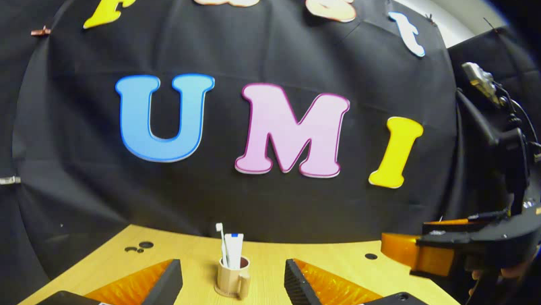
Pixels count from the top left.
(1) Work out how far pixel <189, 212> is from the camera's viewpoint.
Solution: 69.5 cm
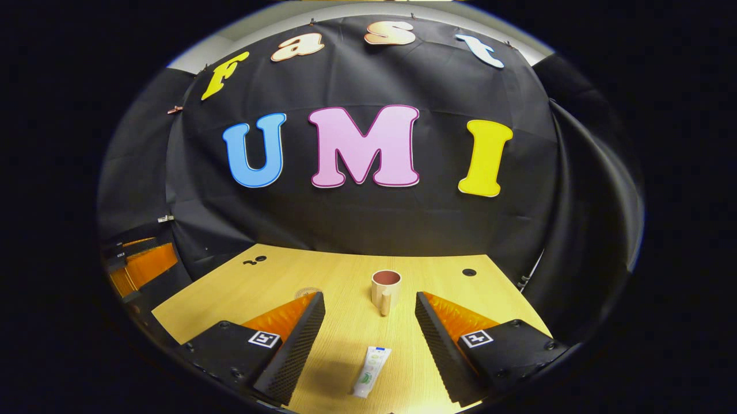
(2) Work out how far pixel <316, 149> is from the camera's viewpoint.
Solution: 56.1 cm
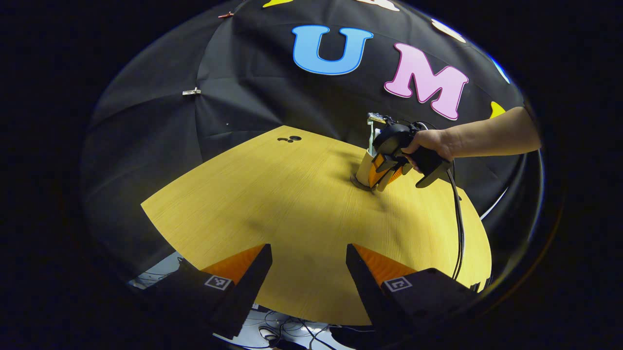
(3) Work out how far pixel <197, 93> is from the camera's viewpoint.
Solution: 46.5 cm
